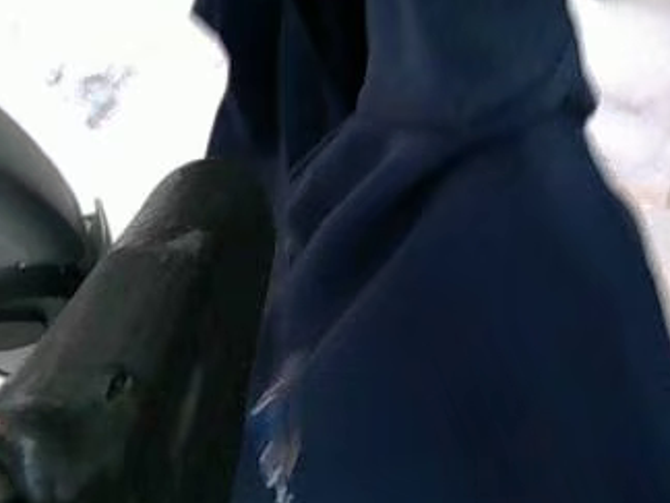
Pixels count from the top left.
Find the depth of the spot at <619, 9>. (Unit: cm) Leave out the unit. 98.7
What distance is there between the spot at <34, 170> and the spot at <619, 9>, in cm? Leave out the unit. 81.0
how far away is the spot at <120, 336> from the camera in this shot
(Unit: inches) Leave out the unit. 2.6
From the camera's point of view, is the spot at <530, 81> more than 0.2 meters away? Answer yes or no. No.
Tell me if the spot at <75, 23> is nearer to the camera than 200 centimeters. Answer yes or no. Yes.
